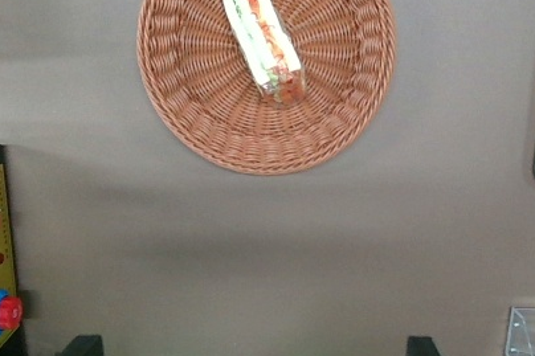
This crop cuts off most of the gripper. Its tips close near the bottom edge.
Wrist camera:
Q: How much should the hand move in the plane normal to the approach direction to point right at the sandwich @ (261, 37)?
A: 2.3 cm to the left and 13.7 cm up.
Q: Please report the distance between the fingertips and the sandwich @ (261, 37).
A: 42.7 cm.
